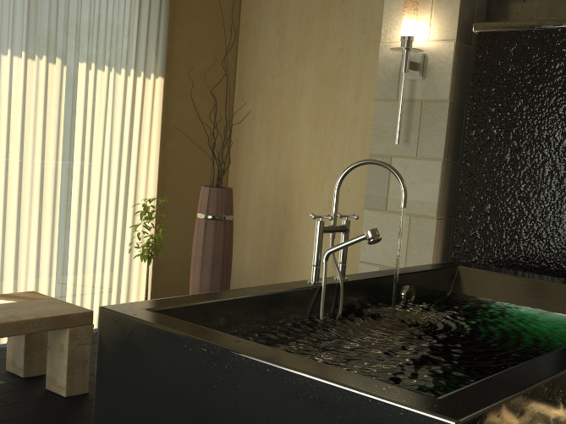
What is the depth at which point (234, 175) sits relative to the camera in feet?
17.7

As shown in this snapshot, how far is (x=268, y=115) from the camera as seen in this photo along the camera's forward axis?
5195 millimetres

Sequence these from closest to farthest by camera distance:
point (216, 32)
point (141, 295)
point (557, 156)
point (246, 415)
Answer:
point (246, 415) < point (557, 156) < point (141, 295) < point (216, 32)

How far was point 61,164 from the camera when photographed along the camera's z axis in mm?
4289

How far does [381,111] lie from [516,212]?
0.95m

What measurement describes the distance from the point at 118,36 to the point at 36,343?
1.93m

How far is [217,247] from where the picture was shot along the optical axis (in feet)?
14.1

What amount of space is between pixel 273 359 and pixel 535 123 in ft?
8.27

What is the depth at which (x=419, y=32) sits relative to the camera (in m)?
4.10

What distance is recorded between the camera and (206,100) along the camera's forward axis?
5.19 meters

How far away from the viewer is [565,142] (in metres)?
3.63

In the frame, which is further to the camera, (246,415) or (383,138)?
(383,138)

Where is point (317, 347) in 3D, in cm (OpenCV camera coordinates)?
(10, 41, 225)

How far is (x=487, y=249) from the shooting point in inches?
152

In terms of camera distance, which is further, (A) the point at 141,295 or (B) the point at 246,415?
(A) the point at 141,295

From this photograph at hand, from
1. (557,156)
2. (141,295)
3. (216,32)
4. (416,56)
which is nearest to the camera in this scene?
(557,156)

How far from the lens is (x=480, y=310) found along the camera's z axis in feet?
10.1

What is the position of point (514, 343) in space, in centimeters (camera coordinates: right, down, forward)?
(77, 44, 253)

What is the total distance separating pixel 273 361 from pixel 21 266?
2.90m

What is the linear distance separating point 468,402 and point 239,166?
4013mm

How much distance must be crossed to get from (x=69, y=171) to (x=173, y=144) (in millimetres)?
868

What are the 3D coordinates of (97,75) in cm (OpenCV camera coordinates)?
(-110, -81, 442)

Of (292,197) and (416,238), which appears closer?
(416,238)
